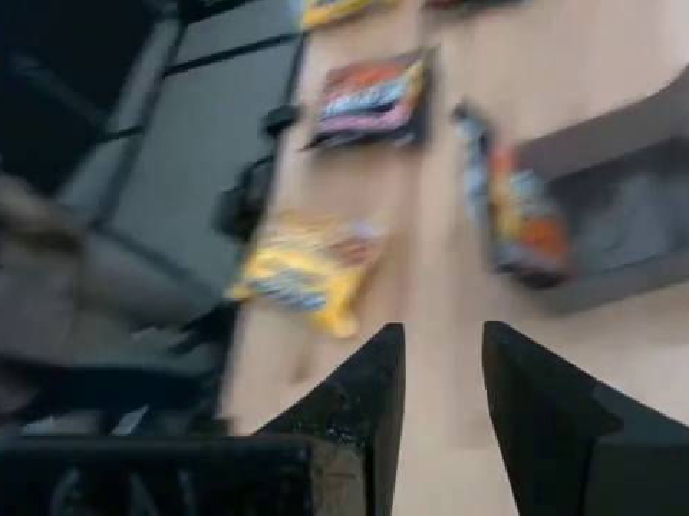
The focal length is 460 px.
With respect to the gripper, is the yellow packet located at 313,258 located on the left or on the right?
Left.
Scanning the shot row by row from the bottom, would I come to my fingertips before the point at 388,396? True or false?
False.
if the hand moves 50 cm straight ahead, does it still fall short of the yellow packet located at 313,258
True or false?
False.
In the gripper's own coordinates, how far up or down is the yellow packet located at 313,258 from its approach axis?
Down: 9.5 cm.
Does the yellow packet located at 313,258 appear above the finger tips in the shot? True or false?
True.
